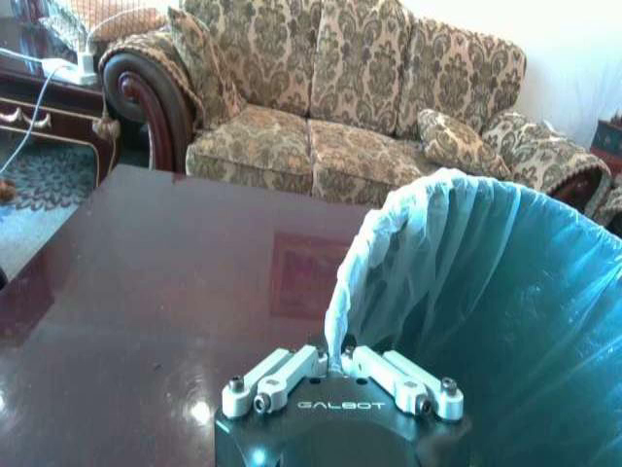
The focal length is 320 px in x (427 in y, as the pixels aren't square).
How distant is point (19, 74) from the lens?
1.279 metres

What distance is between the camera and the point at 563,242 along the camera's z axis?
0.274 meters

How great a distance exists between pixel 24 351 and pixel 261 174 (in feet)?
3.158

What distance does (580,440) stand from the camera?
26.2 centimetres

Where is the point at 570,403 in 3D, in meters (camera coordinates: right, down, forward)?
(0.221, 0.109, 0.271)

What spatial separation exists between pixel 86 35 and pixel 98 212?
1098mm

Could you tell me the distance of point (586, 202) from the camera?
5.172 ft

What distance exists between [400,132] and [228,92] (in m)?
1.001

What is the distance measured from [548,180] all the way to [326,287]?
4.565ft

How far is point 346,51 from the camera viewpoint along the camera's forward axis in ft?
5.775

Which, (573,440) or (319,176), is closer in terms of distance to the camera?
(573,440)

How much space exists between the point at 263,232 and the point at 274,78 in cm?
114.6

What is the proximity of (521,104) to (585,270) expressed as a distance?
2.446 meters

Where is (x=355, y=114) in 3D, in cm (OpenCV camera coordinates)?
(23.1, -52.4, 182.0)

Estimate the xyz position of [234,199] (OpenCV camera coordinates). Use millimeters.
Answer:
(-227, -75, 890)

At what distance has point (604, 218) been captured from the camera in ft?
4.730

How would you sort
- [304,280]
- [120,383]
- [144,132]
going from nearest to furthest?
[120,383]
[304,280]
[144,132]

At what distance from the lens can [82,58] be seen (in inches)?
50.86

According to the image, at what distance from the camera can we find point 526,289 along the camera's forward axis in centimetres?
29.7

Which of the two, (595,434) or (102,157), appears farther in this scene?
(102,157)

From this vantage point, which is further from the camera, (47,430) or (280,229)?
(280,229)

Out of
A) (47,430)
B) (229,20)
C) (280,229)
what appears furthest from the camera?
(229,20)

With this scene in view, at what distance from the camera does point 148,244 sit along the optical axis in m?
0.663
